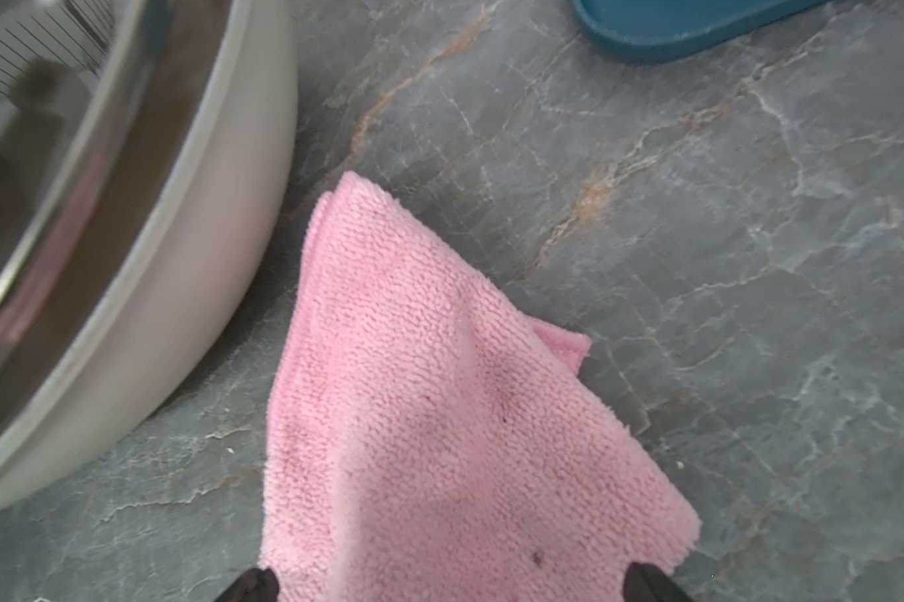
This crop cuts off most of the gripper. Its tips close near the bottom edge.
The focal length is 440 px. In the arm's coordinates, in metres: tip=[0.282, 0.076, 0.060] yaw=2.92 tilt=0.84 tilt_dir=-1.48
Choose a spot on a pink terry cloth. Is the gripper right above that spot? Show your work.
Pink terry cloth: at (466, 495)
Where the gripper would land: (491, 567)
Gap right in the picture ≈ -0.006 m
Gap up in the picture ≈ 0.017 m
Picture right, in the arm's axes = (cos(yaw), sin(yaw)) = (cos(2.92), sin(2.92)) = (-0.976, 0.220)
Picture up, in the arm's axes = (-sin(yaw), cos(yaw)) = (-0.220, -0.976)
Move = gap right × picture right + gap up × picture up = -0.006 × (-0.976, 0.220) + 0.017 × (-0.220, -0.976) = (0.002, -0.018) m
Goal = tip + move = (0.282, 0.076) + (0.002, -0.018) = (0.284, 0.058) m
Distance to move = √(0.002² + (-0.018)²) = 0.018 m
Lined up (within 0.02 m)? 0.018 < 0.02, so yes
